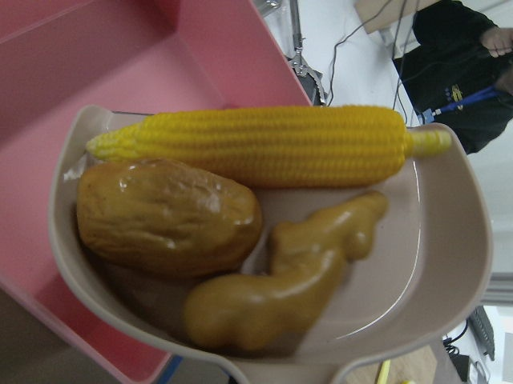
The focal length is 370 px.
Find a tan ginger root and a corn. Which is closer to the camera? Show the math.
Tan ginger root: pixel (239, 311), depth ≈ 14.5 cm
Corn: pixel (348, 146), depth ≈ 18.6 cm
Compare the depths: 14.5 < 18.6
Closer: tan ginger root
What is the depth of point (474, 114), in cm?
149.3
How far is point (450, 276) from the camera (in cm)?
20.2
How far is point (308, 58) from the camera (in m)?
0.814
